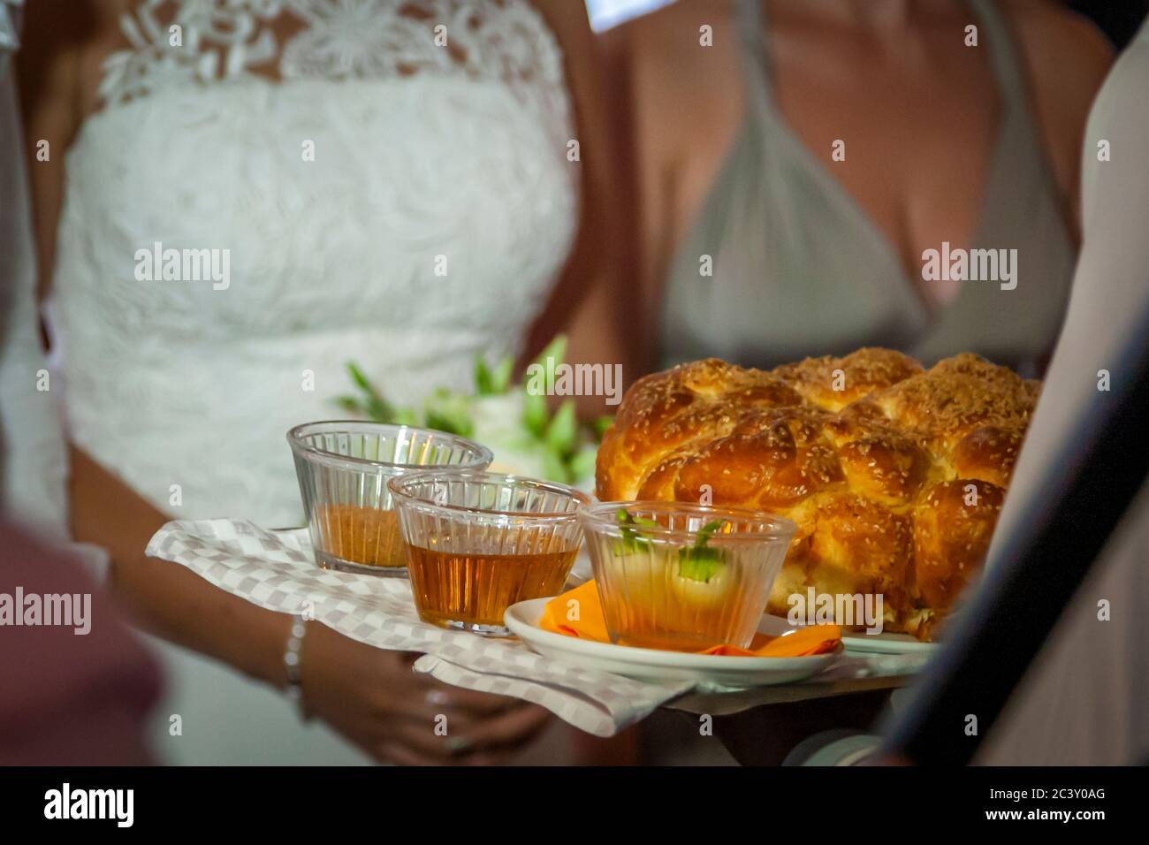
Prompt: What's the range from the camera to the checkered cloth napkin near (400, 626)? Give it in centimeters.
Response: 68.8

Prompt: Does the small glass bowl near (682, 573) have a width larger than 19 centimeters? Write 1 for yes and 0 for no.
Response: 0

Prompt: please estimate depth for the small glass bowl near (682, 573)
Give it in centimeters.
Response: 68.2

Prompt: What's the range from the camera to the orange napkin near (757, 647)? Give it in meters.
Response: 0.697

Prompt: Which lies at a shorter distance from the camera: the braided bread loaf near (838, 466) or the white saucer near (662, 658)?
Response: white saucer

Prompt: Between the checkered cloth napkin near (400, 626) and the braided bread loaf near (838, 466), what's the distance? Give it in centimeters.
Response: 21.7

